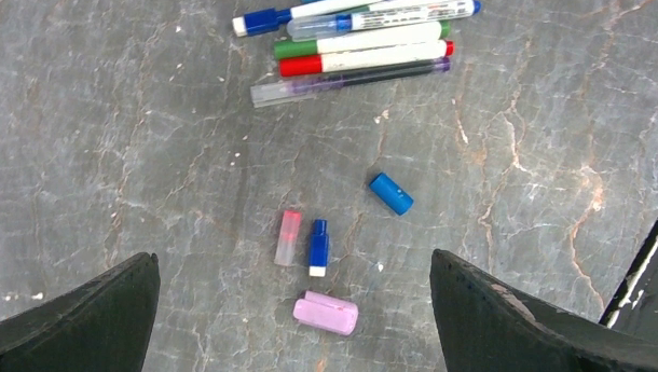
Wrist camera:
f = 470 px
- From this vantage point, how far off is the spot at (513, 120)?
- I'd estimate 34.4 centimetres.
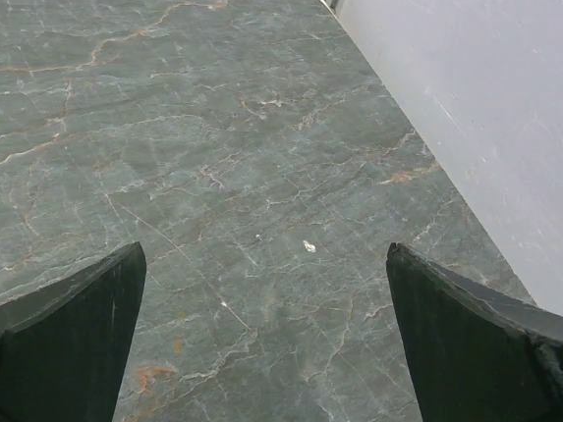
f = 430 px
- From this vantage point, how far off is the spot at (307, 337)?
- I'd estimate 24.2 centimetres.
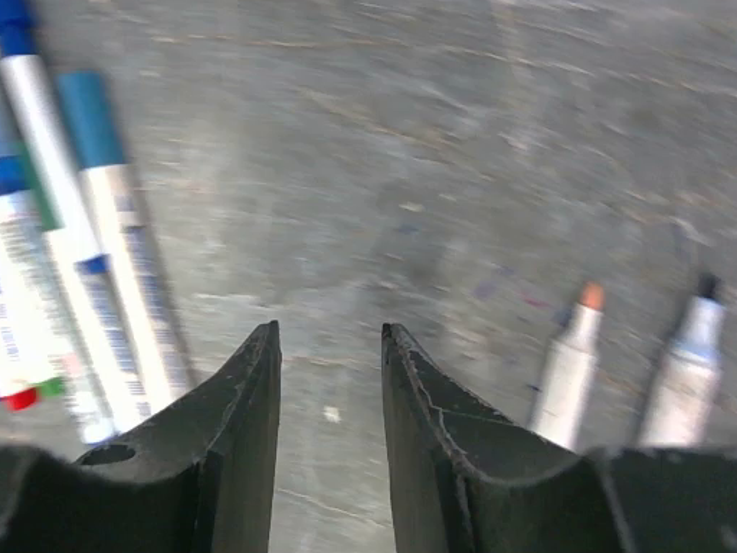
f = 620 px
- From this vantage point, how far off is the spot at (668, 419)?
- I'd estimate 19.6 centimetres.
